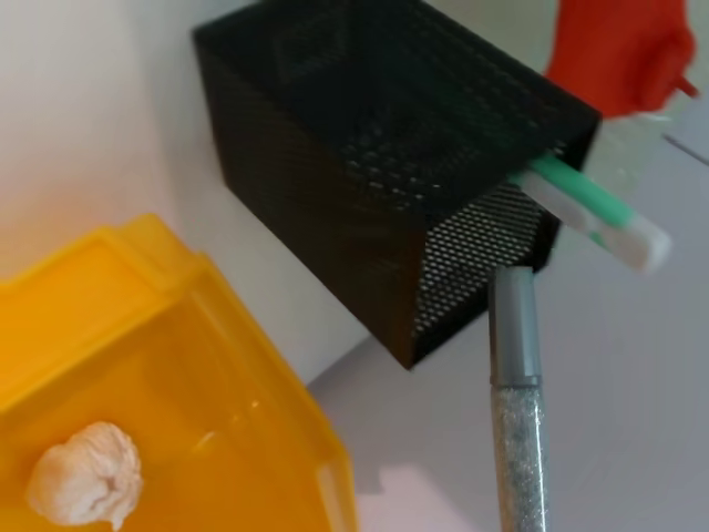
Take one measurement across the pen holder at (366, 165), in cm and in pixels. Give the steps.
Actual size ~ 9.8 cm
Opposite edges: (278, 237), (481, 37)
Size in pixels = sqrt((481 - 278)**2 + (237 - 37)**2) = 285 px
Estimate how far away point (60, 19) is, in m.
0.19
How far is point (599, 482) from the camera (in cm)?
40.9
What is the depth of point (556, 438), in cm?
42.6
